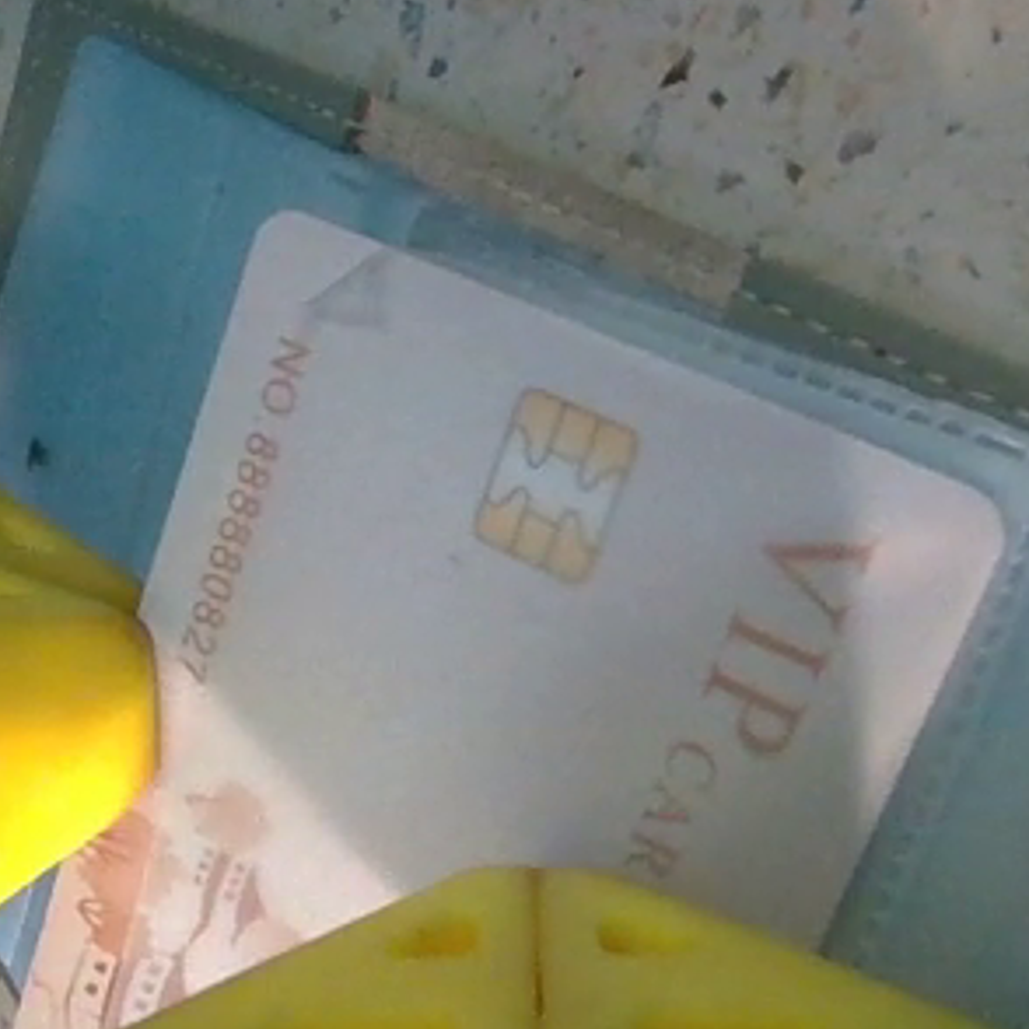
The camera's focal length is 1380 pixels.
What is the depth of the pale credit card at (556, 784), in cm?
10.1
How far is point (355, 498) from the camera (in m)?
0.099
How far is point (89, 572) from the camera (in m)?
0.105
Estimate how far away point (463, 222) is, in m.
0.109
